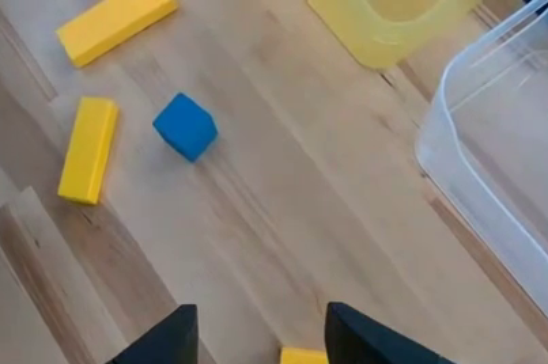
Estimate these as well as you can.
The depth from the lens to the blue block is 12 inches.
